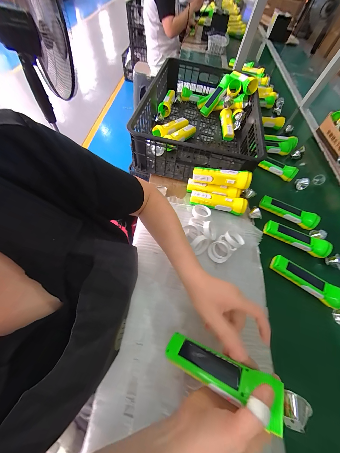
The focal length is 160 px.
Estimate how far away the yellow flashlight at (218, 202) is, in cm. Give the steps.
Edges: (189, 198), (246, 208)
True span: about 17.7 cm
Span in the image = sqrt((246 - 189)^2 + (208 - 198)^2) = 58 px
Distance = focal length * true span / span in the image = 160 * 17.7 / 58 = 48.8 cm
